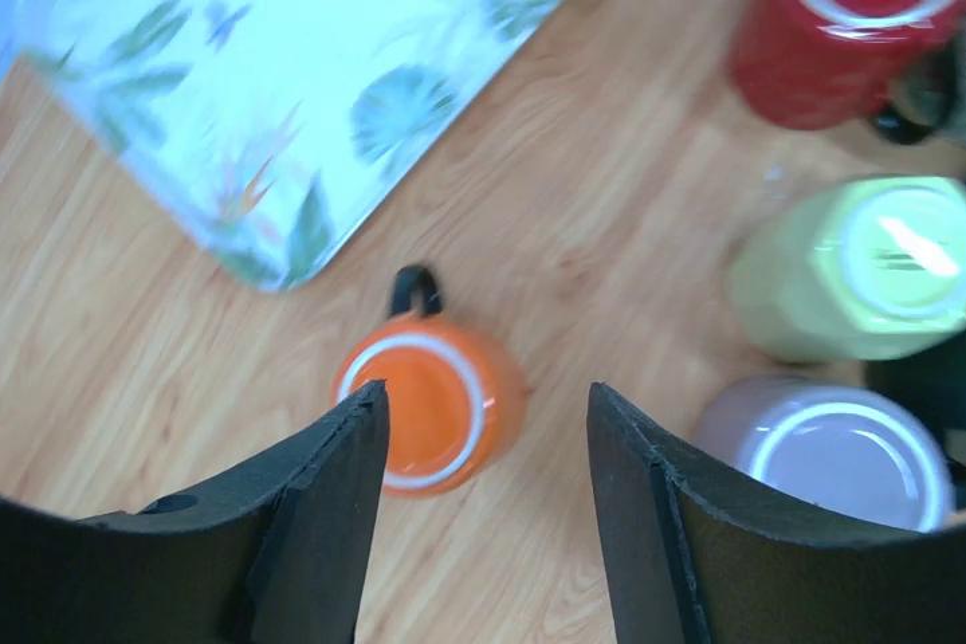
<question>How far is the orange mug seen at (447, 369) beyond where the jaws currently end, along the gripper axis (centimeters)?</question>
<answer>roughly 7.0 centimeters</answer>
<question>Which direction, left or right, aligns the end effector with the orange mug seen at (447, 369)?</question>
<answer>left</answer>
